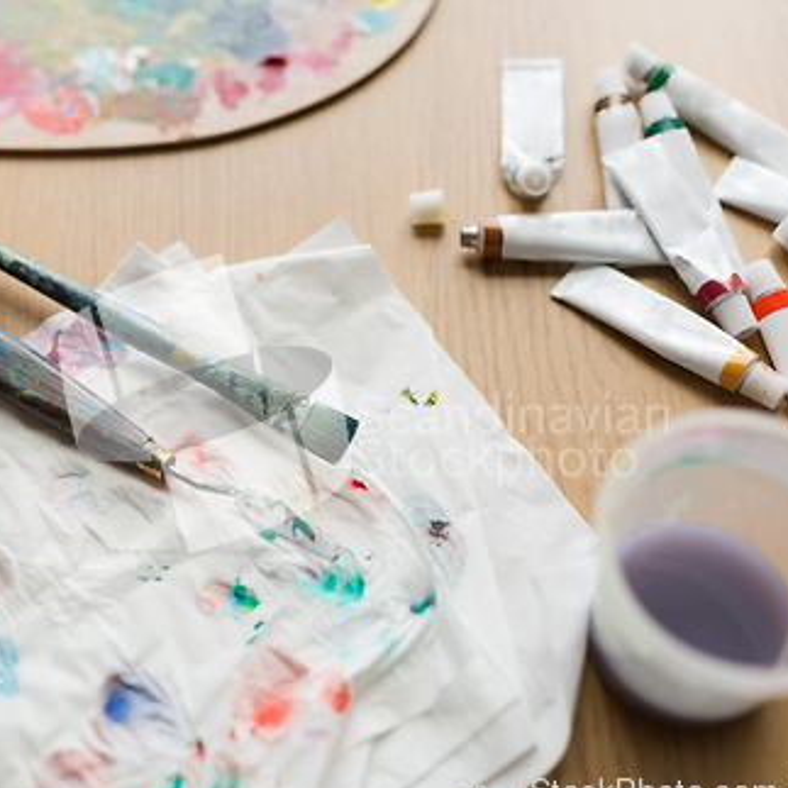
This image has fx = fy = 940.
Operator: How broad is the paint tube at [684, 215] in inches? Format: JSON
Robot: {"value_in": 1.0}
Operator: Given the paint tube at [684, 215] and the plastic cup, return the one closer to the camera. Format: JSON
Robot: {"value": "plastic cup"}
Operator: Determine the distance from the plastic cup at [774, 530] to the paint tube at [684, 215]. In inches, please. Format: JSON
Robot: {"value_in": 5.3}
